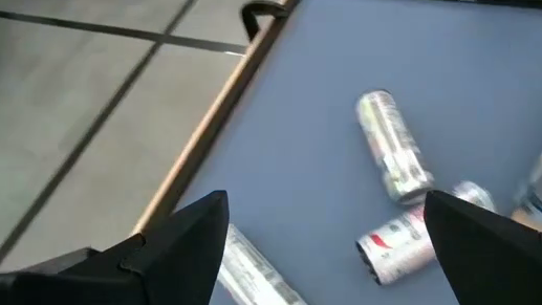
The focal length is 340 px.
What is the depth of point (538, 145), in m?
0.446
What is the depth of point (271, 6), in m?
0.647
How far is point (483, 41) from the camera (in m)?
0.558
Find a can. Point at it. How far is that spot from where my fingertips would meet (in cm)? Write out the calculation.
Where the fingertips would meet: at (327, 204), depth ≈ 11.0 cm
Can: at (405, 174), depth ≈ 40.8 cm
Forward = object depth − fingertip depth = 40.8 − 11.0 = 29.8 cm
Right of the fingertips ≈ 12.1 cm
Down from the fingertips ≈ 1.6 cm
Total distance = √(forward² + right² + down²) = √(29.8² + 12.1² + 1.6²) = 32.2 cm
